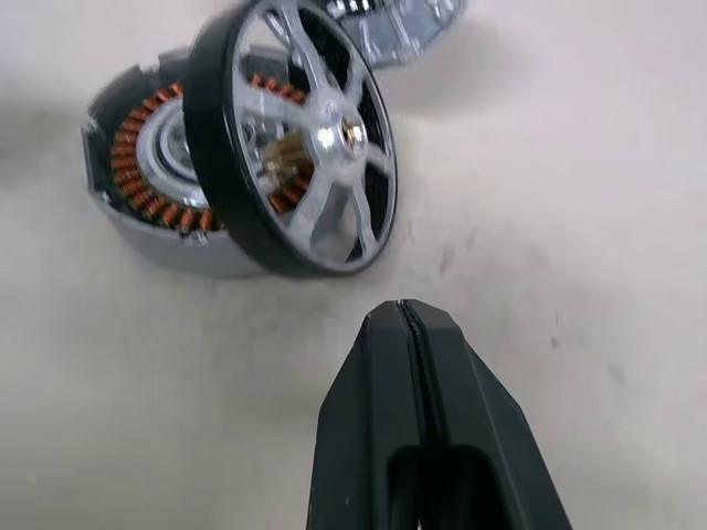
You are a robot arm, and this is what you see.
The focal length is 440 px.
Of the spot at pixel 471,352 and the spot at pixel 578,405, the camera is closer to the spot at pixel 471,352.
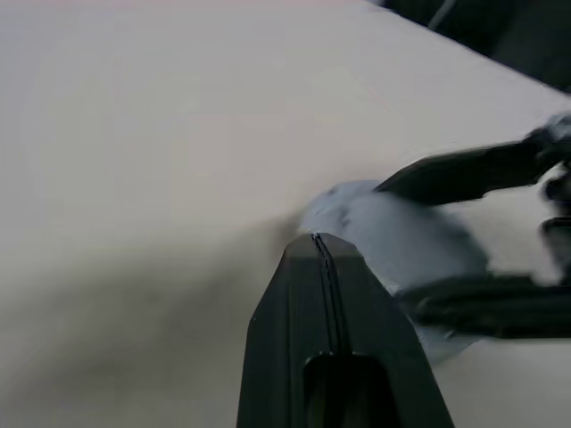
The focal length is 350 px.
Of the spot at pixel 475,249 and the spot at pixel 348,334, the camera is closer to the spot at pixel 348,334.
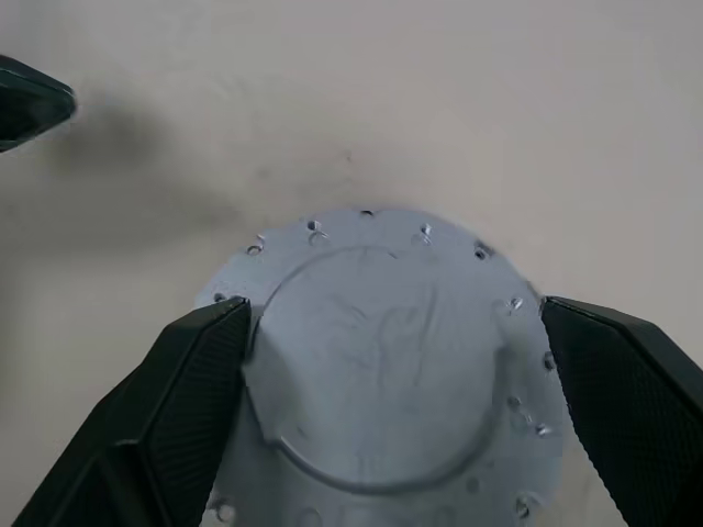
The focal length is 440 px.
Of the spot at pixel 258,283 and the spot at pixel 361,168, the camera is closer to the spot at pixel 258,283.
